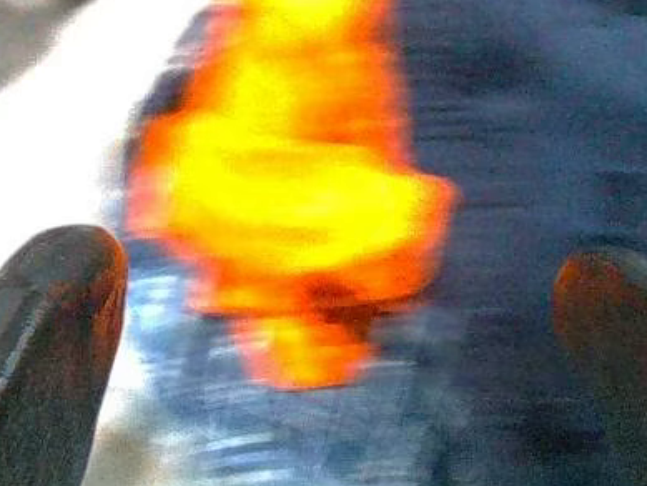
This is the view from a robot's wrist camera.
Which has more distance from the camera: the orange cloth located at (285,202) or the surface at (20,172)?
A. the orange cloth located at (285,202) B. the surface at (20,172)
B

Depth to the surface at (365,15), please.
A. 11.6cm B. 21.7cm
B

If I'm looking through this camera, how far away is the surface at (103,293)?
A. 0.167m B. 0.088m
B

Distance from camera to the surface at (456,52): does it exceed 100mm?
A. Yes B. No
A

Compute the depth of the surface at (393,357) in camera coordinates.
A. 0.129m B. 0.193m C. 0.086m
B

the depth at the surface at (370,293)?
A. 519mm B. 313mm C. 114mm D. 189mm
D

